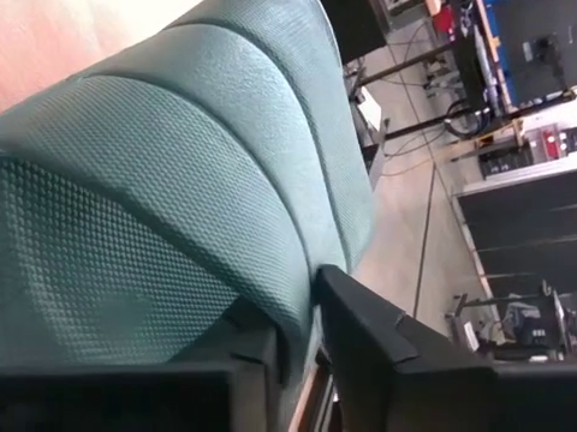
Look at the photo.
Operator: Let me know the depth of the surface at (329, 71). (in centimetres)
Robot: roughly 13.0 cm
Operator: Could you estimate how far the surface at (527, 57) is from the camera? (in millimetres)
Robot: roughly 2486 mm
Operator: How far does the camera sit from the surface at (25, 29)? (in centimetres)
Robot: roughly 11.9 cm
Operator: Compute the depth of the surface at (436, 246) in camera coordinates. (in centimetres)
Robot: roughly 409.1 cm
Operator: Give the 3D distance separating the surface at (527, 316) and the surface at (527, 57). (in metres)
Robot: roughly 2.490 m
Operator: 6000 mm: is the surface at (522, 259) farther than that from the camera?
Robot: no
